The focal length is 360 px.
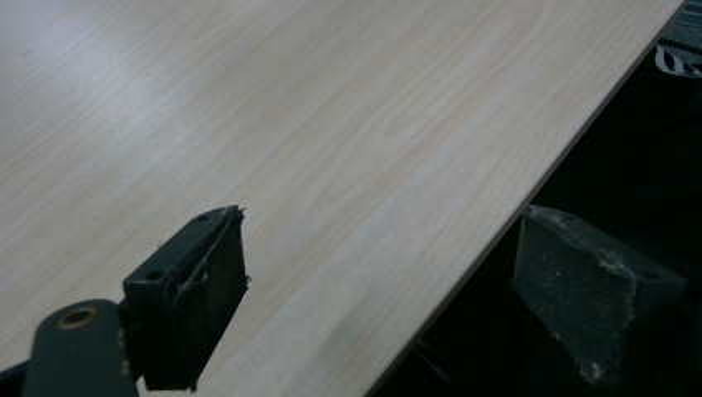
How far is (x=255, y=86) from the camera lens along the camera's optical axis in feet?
0.71

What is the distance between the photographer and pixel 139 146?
0.21 m

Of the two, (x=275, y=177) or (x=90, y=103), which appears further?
(x=90, y=103)

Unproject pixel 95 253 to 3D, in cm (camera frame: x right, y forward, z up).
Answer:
(-13.0, 18.1, -2.8)

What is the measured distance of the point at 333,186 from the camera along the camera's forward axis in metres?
0.17

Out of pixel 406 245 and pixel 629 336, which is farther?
pixel 406 245

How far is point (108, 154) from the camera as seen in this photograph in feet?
0.71

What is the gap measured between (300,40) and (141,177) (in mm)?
126

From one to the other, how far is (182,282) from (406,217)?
10.0cm

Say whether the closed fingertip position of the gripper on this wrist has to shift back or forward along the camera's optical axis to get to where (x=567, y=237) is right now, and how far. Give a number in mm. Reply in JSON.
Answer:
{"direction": "back", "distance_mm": 38}

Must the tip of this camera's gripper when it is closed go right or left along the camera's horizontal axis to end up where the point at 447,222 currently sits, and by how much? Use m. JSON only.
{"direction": "right", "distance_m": 0.030}

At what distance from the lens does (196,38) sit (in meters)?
0.26

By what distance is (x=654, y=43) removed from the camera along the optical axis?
0.553ft

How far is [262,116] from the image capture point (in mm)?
202

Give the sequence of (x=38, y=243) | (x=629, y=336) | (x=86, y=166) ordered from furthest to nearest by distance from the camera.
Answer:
(x=86, y=166), (x=38, y=243), (x=629, y=336)

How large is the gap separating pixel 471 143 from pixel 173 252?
5.18 inches

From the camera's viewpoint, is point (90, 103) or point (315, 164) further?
point (90, 103)

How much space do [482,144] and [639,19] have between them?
10.5cm

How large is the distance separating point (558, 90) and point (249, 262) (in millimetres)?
162

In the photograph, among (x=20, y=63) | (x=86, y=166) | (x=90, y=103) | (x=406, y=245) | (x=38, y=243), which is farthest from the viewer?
(x=20, y=63)

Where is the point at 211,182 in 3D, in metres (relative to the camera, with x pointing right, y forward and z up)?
(-0.073, 0.186, 0.008)

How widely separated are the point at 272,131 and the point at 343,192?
0.194 feet

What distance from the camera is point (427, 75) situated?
0.616 feet

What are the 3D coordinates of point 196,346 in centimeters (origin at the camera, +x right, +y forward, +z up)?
(-3.2, 7.3, -3.0)

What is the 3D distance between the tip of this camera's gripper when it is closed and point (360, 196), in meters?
0.05

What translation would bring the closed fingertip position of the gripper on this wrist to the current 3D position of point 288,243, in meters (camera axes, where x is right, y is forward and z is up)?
(-0.037, 0.045, -0.012)

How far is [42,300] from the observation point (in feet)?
0.57
